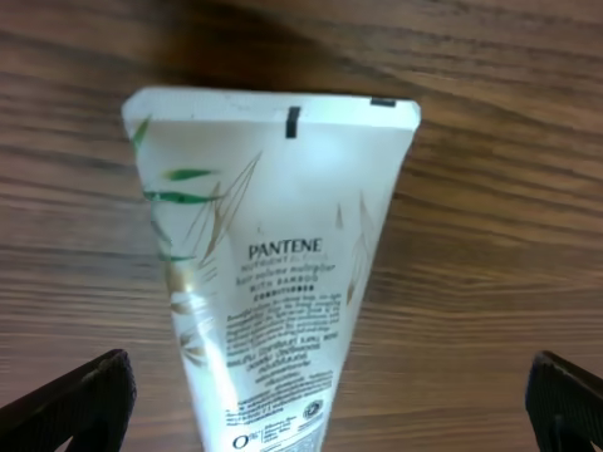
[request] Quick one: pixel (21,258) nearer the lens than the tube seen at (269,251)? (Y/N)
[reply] N
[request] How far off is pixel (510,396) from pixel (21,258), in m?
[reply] 0.232
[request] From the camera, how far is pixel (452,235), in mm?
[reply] 146
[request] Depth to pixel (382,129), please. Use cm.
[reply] 10.8
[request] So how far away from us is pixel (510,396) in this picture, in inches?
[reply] 8.4
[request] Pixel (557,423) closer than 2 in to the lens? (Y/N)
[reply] N
